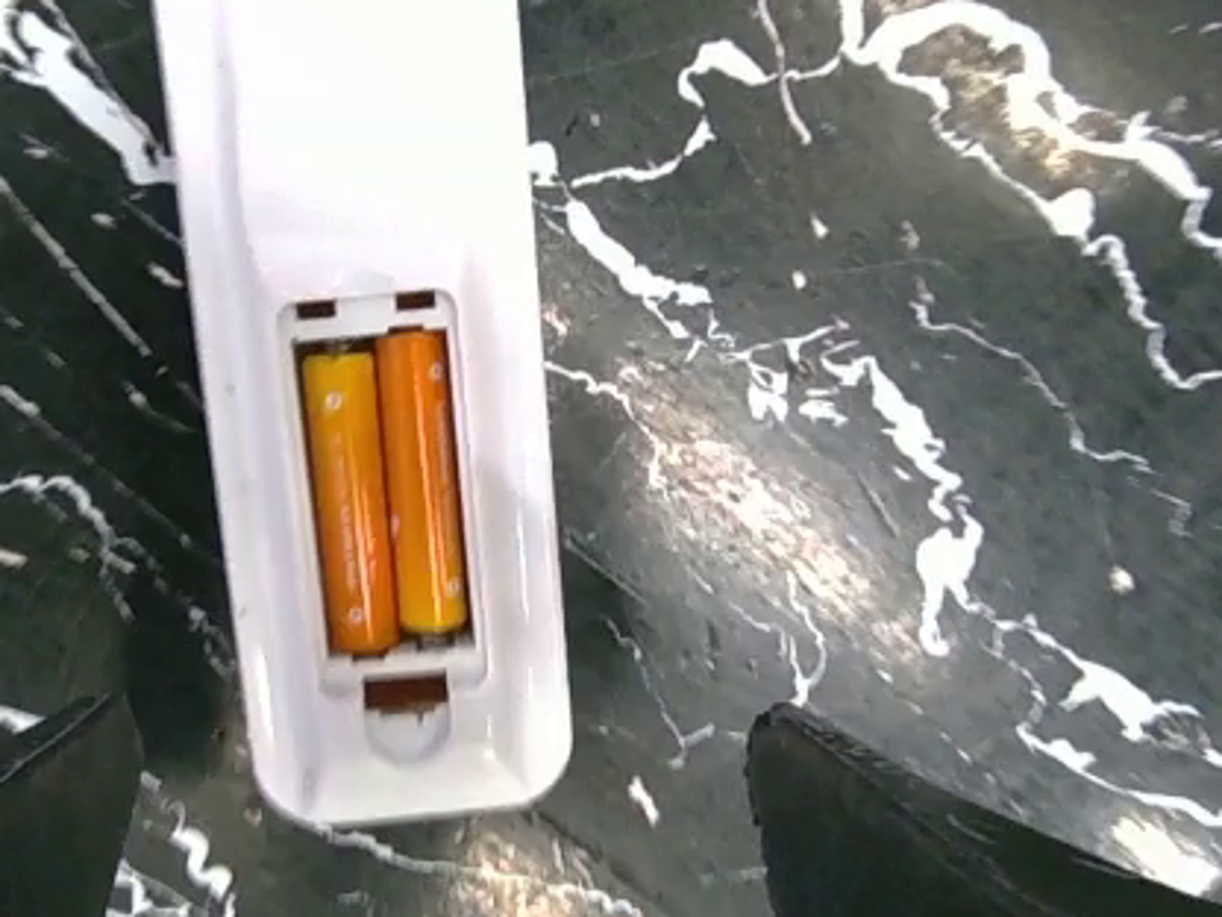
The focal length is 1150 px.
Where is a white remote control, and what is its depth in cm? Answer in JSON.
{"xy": [359, 221], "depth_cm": 15.4}
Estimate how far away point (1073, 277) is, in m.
0.178
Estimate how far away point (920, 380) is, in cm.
18.0
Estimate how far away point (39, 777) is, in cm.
11.6
